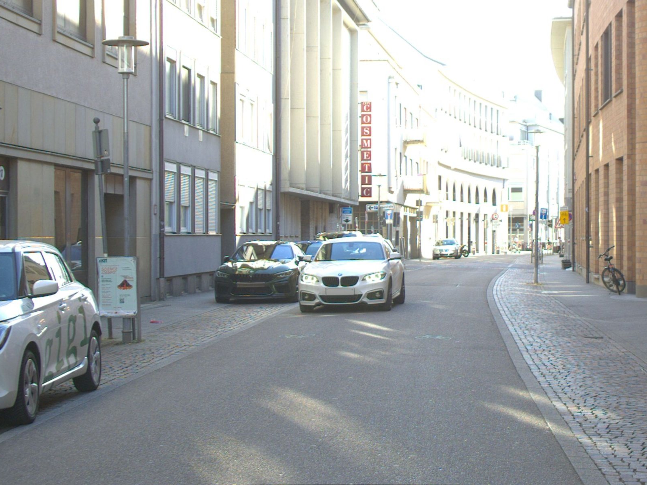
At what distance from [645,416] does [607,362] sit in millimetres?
5136

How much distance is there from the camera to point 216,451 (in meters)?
9.36

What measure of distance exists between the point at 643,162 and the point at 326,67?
22.7 metres

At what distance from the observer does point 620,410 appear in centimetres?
1207

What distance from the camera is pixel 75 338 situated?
12.3 m

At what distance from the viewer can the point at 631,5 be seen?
35.7 metres

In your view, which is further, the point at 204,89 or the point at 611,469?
the point at 204,89

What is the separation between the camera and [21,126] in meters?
21.9

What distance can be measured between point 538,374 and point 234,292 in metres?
16.6

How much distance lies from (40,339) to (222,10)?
26618 mm

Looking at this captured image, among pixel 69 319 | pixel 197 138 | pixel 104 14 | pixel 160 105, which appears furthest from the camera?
pixel 197 138

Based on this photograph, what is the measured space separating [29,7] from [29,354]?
12886mm

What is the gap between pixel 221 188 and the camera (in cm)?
3670

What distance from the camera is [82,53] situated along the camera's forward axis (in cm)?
2521

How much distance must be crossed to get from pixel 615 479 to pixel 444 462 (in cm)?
110

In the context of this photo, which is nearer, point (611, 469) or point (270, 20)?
point (611, 469)

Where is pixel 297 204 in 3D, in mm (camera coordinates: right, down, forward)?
(-941, -1350, 49892)

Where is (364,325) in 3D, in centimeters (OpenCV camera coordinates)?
(64, 129, 2160)

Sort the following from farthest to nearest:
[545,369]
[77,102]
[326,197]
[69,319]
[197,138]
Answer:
[326,197]
[197,138]
[77,102]
[545,369]
[69,319]

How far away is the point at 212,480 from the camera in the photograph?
8.20m

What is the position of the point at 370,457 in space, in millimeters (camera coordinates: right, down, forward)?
(305, 1399, 9078)

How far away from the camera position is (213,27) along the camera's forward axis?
35.7 metres

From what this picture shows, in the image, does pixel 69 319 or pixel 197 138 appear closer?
pixel 69 319
